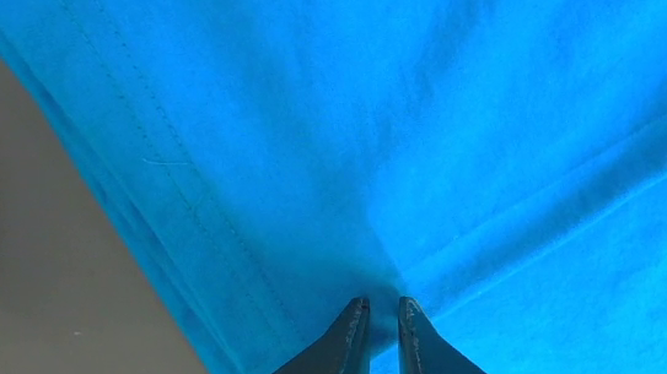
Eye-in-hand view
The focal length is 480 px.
> Determine the axial distance between the fingertips and the blue cloth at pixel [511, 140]. [cm] Just the number.
3.4
> I'm aiming for the blue cloth: left or right from here?
right
